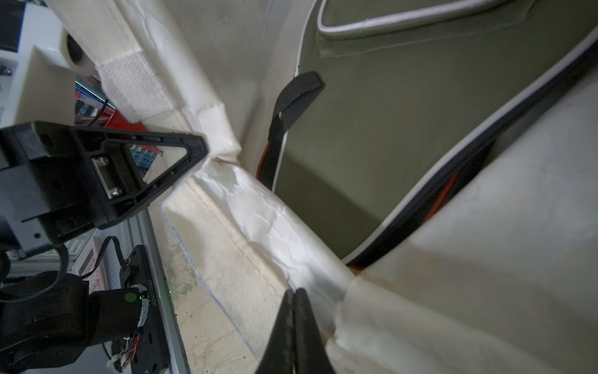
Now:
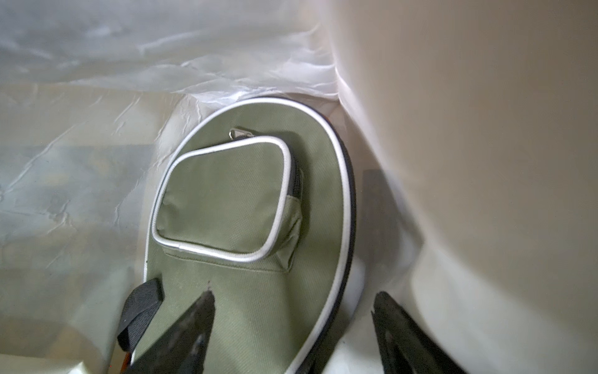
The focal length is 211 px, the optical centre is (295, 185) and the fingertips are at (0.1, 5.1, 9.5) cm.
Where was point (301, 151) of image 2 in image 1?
out of view
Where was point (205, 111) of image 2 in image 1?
out of view
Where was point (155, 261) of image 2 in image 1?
[308, 64]
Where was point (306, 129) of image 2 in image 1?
out of view
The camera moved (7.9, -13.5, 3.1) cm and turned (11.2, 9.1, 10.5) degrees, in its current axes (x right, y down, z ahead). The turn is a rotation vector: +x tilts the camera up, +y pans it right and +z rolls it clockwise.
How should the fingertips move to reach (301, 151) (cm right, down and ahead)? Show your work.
Same point in image 1: out of view, so can't triangulate
Depth by eye ≈ 14.1 cm
Right of the camera ≈ 0.4 cm
Down from the camera ≈ -2.1 cm
From the fingertips = (right, down, depth) - fingertips = (0.4, -2.1, 14.1) - (0.1, 5.1, 9.5) = (0.3, -7.2, 4.6) cm
Between the fingers? no
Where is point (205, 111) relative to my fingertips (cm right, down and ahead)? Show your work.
Same point in image 1: out of view, so can't triangulate
Depth by eye ≈ 21.7 cm
Right of the camera ≈ -9.3 cm
Down from the camera ≈ -7.1 cm
From the fingertips = (right, down, depth) - fingertips = (-9.3, -7.1, 21.7) - (0.1, 5.1, 9.5) = (-9.4, -12.2, 12.2) cm
Between the fingers? no
